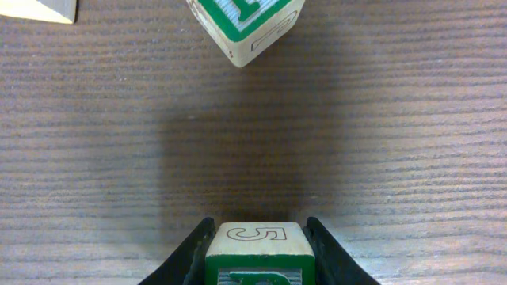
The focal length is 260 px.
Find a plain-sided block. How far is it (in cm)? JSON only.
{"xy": [259, 253], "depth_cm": 6.9}
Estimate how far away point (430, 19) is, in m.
0.10
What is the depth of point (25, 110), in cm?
10.0
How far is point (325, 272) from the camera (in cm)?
6.2
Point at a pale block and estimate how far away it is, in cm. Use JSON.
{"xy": [245, 24], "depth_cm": 7.1}
